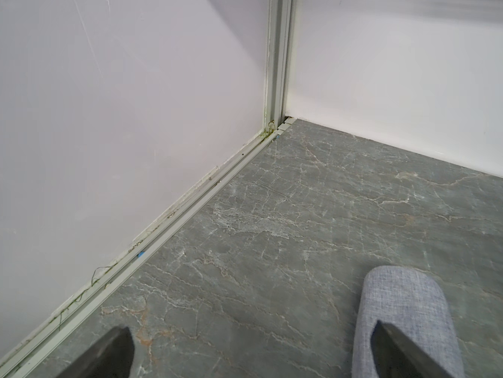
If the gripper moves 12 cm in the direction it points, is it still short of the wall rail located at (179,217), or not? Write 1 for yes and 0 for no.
1

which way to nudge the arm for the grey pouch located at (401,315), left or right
Right.

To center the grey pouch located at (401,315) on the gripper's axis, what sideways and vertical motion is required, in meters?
Move the gripper 0.119 m right and 0.073 m down.

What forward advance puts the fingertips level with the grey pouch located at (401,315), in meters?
0.073 m more.

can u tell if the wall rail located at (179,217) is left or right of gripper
Left!

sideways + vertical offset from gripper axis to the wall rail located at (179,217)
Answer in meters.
The in-plane displacement from the gripper axis to the wall rail located at (179,217) amounts to 0.078 m left and 0.069 m down.

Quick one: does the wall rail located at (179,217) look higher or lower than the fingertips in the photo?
The wall rail located at (179,217) is higher in the photo.

